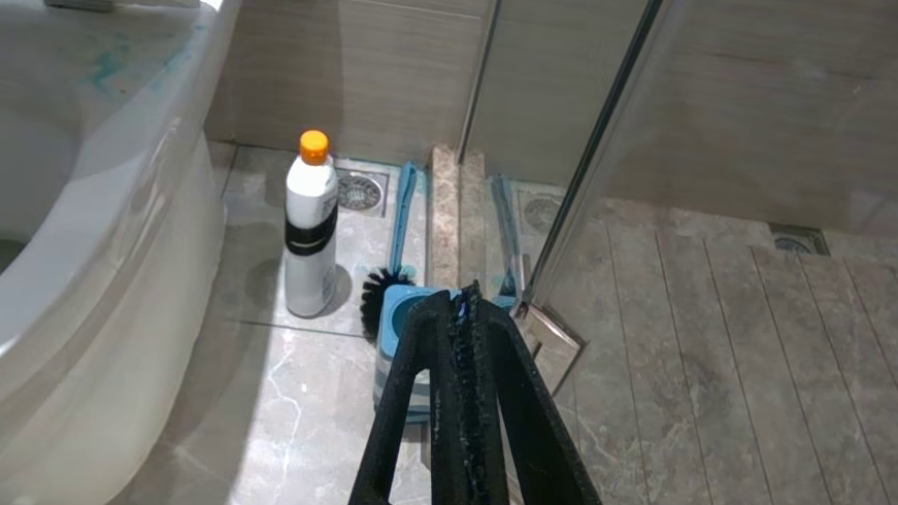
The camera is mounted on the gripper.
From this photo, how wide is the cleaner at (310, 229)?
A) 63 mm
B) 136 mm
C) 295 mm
A) 63 mm
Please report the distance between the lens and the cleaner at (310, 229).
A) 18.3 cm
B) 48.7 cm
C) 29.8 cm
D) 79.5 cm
D) 79.5 cm
